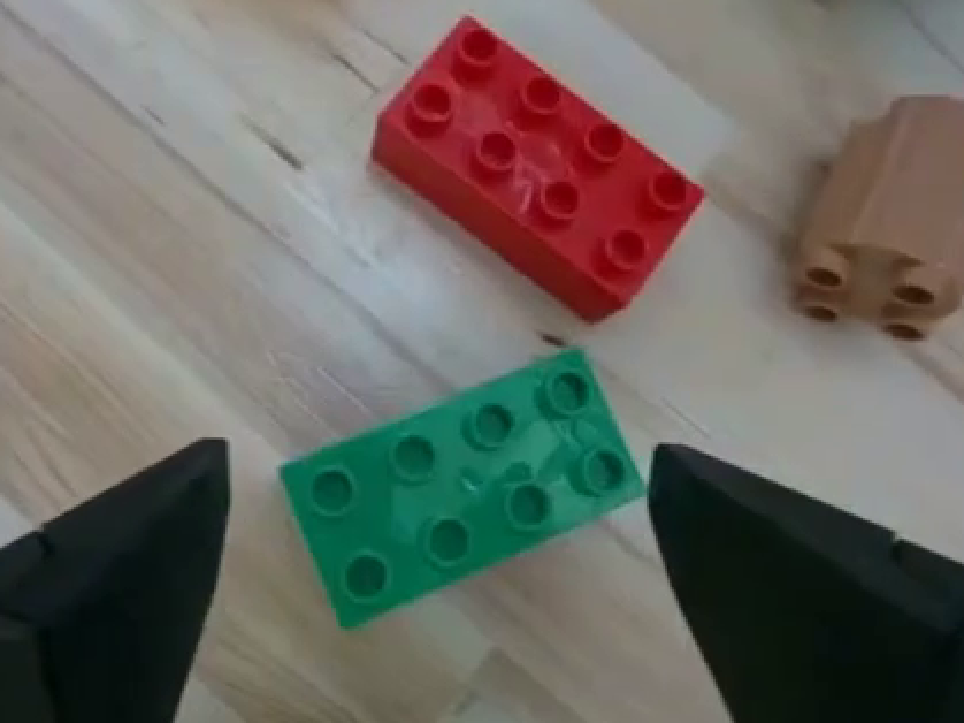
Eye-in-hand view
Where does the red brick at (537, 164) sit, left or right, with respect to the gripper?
Right.
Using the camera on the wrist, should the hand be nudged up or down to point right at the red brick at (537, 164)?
Up.
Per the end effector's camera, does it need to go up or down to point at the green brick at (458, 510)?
Down.
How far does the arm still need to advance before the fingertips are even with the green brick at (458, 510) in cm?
About 2.1 cm.
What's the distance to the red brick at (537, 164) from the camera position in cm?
About 15.5 cm.
